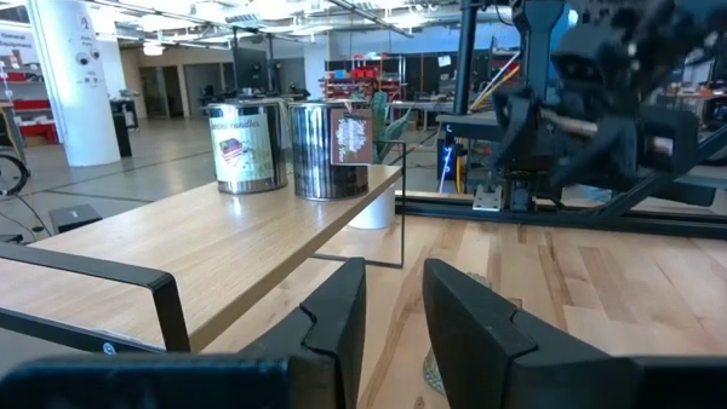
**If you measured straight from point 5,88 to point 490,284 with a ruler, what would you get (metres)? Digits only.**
5.17

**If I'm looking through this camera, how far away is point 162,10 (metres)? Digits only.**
3.99

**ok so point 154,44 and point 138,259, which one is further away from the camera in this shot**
point 154,44

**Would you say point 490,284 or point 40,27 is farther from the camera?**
point 40,27

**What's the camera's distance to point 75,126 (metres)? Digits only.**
3.68

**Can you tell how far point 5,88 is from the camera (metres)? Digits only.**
3.84

